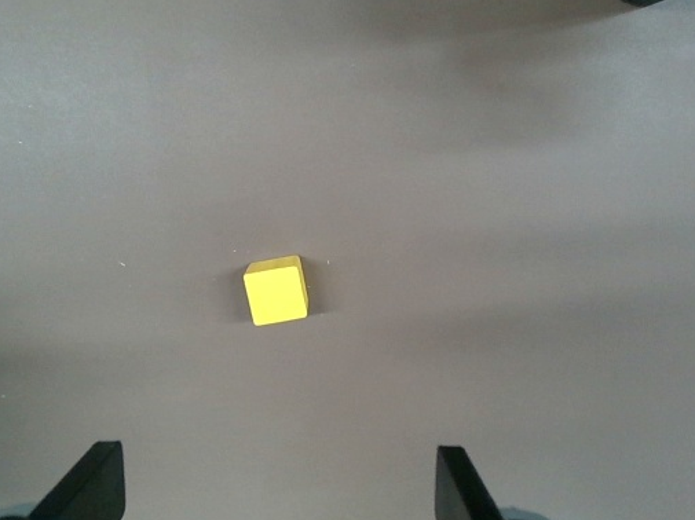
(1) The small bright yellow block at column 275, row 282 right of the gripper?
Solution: No.
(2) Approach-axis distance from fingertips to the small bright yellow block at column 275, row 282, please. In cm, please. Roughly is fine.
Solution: 31
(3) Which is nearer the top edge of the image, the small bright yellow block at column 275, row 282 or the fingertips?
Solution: The small bright yellow block at column 275, row 282.
